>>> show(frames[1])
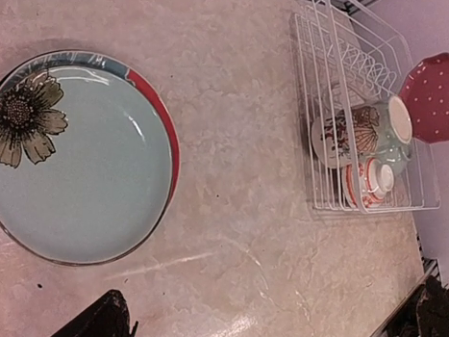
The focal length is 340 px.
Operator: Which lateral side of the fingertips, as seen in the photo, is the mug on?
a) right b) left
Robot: a
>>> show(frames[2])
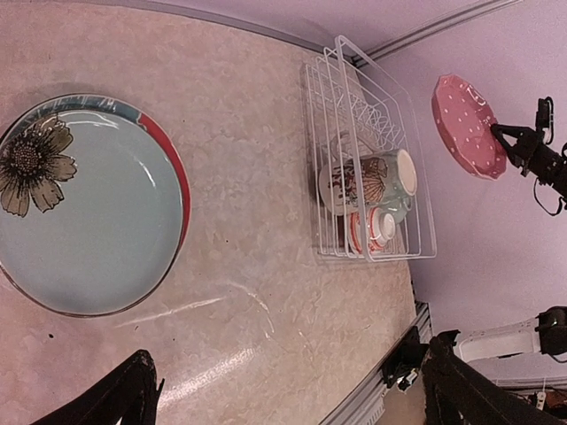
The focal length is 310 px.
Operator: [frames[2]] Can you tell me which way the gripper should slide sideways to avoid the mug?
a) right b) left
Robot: b
